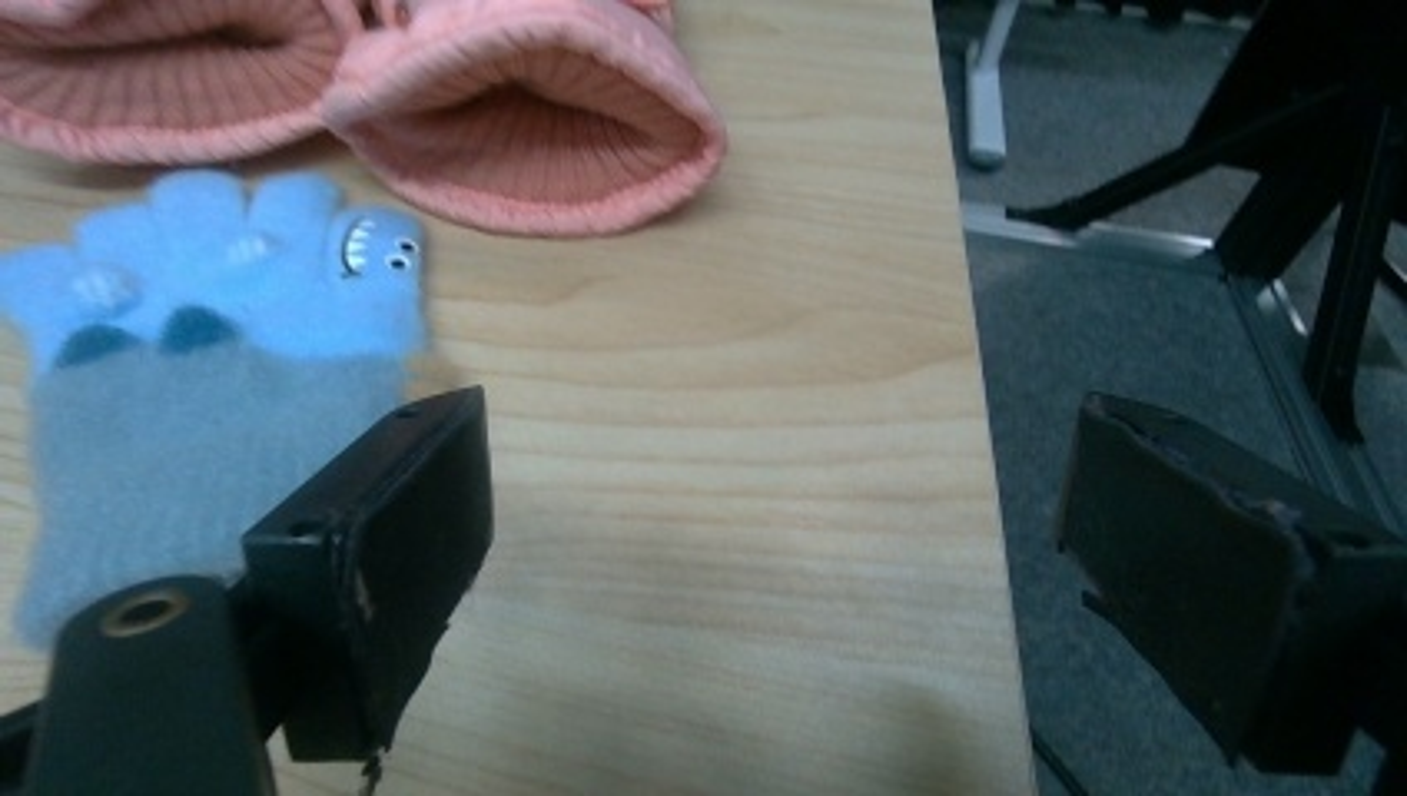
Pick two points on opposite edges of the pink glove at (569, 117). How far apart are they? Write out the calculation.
Real size ≈ 9.5 cm
Endpoints: (326, 117), (715, 117)
Size in the image = 715 - 326 = 389 px
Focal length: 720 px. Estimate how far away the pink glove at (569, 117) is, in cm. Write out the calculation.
Distance from the camera = focal length × real size / size in the image = 720 × 9.5 / 389 = 17.6 cm
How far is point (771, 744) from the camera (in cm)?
10.9
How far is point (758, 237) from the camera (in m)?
0.19
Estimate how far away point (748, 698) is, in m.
0.11
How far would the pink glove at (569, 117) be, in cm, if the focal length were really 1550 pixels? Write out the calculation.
Distance from the camera = focal length × real size / size in the image = 1550 × 9.5 / 389 = 37.9 cm
